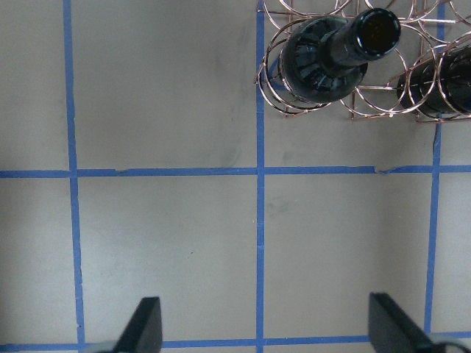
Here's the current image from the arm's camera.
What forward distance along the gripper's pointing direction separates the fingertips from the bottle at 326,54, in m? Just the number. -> 0.093
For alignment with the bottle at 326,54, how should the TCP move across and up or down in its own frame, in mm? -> right 51; up 137
